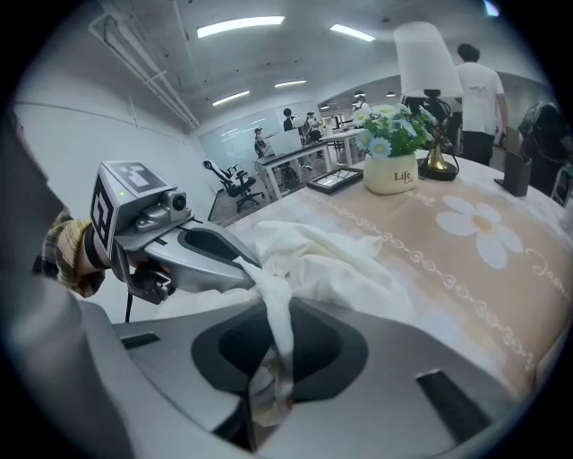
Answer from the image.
The camera is separated from the spot at pixel <406, 179> by 8.2 in.
From the viewpoint of this photo, the spot at pixel <271, 151> is 69.6 in away.
The distance from the camera to the spot at pixel <180, 165> comes out to 88.8 in.
The spot at pixel <171, 269> appears at a camera distance of 3.2 in.
The spot at pixel <217, 154> has a depth from the camera of 152.7 in.
The spot at pixel <401, 251> lies at a distance from the spot at pixel <271, 151> of about 79.4 in.
In this image, the depth of the spot at pixel <322, 224> is roughly 9.4 in.
Measured from the camera, the spot at pixel <401, 251> is 5.5 in away.
